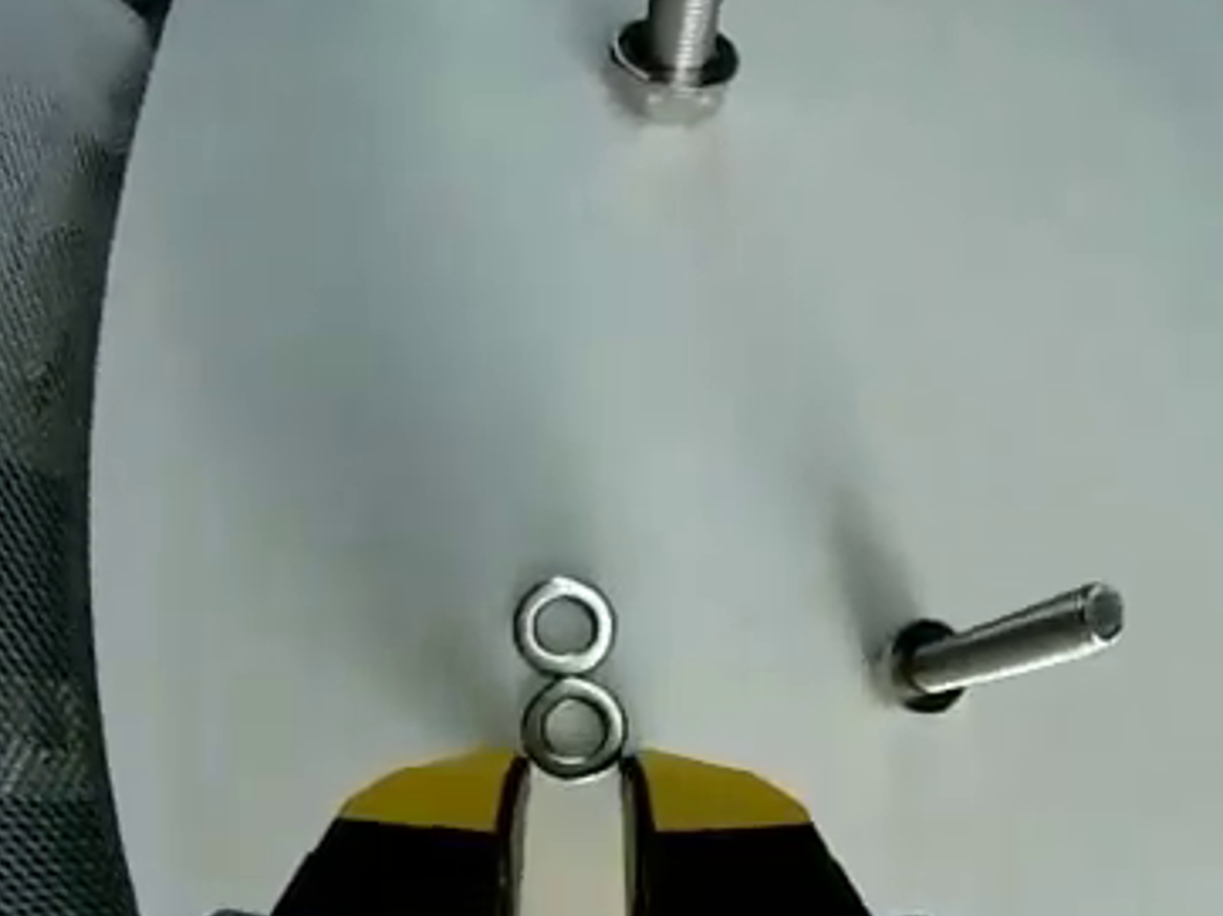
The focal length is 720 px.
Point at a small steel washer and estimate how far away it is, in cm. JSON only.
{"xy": [548, 593], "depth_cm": 13.5}
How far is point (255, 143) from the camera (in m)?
0.188
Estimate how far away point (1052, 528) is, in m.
0.139
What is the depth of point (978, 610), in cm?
13.3
